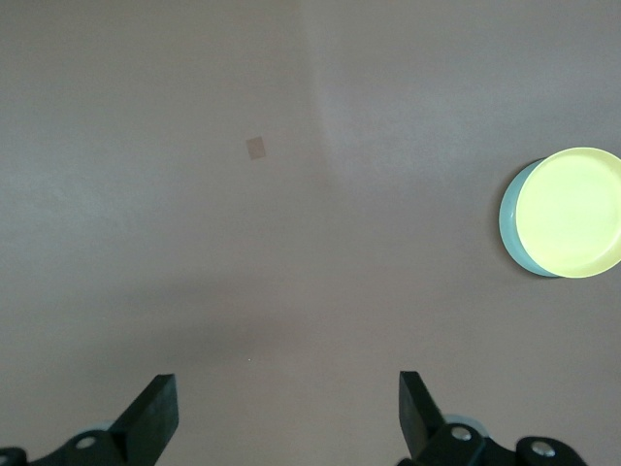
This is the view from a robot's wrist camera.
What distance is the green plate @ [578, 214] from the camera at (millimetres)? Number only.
548

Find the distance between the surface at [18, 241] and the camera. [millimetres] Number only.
552

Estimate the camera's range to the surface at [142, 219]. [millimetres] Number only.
552

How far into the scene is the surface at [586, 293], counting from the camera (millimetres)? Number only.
575

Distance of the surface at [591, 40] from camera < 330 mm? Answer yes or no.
no

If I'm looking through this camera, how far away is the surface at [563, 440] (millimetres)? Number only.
594

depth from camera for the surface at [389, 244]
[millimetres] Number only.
562

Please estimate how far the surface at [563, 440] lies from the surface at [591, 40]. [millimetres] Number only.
610

